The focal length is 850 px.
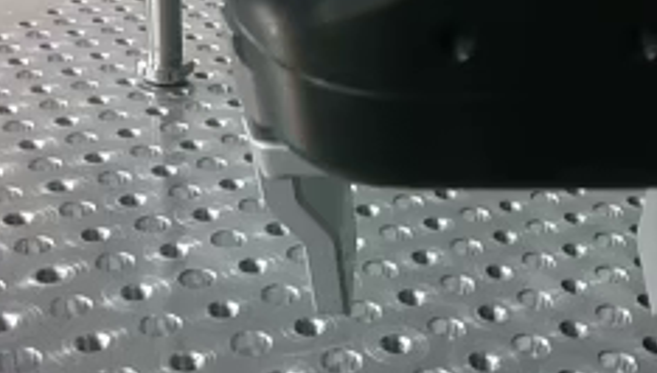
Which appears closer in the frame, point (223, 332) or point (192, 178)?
point (223, 332)

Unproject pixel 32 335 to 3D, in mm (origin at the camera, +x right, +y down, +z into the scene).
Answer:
(-60, 31, 183)

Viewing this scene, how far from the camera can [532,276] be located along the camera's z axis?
21.8 centimetres

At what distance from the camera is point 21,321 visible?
187 mm

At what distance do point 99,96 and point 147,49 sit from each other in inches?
1.04

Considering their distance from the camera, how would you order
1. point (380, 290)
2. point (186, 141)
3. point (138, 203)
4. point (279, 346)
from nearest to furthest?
point (279, 346)
point (380, 290)
point (138, 203)
point (186, 141)

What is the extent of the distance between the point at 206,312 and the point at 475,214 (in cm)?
9.1

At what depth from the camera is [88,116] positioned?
0.29 metres

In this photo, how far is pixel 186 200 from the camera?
0.24 metres

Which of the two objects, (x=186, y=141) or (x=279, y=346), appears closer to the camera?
(x=279, y=346)

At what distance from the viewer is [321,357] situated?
0.18 m

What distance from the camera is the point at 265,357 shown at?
0.18 m

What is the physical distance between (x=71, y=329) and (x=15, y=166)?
0.265ft

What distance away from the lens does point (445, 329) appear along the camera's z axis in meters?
0.20

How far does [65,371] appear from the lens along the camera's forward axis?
0.568ft

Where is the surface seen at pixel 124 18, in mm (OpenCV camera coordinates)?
(-85, -70, 383)

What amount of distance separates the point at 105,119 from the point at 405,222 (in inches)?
4.22

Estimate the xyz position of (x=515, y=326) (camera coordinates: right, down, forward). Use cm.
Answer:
(4.4, 3.3, 19.6)

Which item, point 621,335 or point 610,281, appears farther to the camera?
point 610,281

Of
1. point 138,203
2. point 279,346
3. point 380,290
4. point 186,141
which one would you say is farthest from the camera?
point 186,141

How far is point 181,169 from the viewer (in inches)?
10.13

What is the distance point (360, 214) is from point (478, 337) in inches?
2.42
